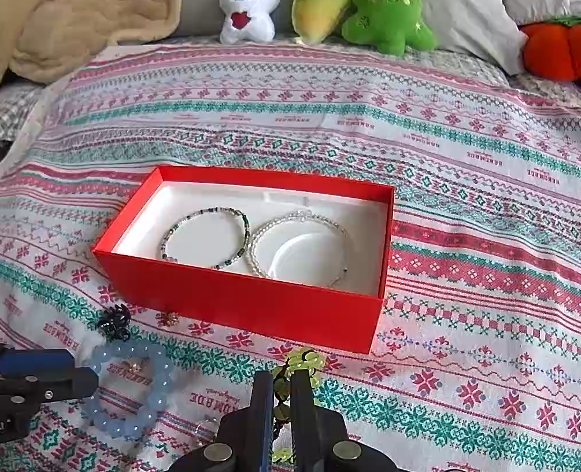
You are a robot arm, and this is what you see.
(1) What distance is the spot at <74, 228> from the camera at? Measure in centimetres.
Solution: 27.8 centimetres
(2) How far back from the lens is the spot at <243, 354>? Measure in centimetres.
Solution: 19.5 centimetres
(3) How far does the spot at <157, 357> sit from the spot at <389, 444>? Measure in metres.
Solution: 0.148 metres
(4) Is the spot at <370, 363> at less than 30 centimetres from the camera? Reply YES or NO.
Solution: YES
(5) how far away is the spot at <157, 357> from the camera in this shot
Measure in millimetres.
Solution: 202 millimetres
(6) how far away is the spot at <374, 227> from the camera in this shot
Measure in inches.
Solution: 8.7 inches
